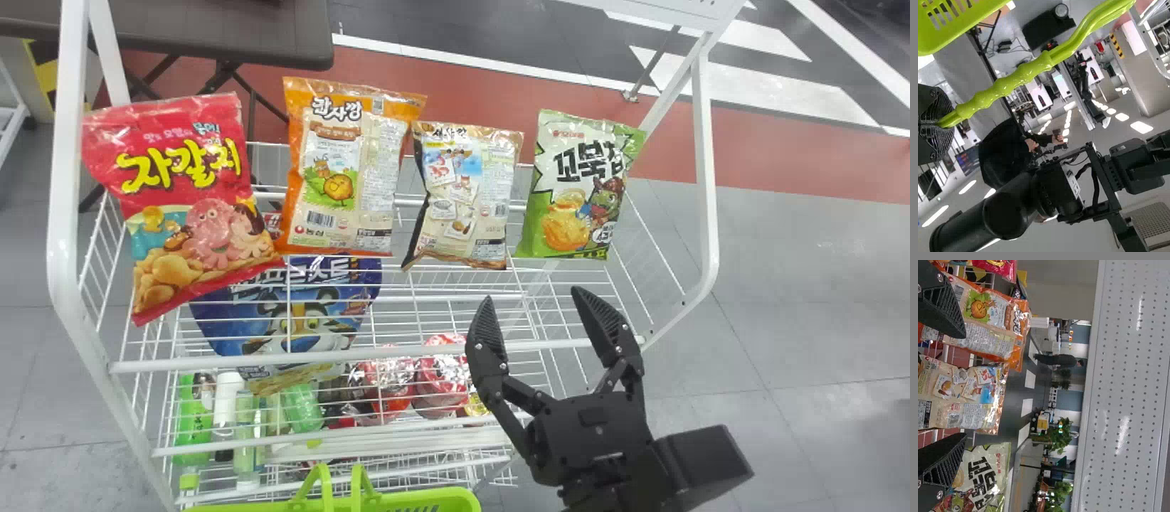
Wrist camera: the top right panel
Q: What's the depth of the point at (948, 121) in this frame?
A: 202 mm.
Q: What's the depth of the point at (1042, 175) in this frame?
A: 339 mm.
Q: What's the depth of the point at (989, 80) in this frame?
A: 1684 mm.
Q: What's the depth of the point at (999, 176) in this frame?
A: 1705 mm.
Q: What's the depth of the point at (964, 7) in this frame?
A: 333 mm.
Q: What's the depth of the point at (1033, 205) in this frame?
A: 331 mm.
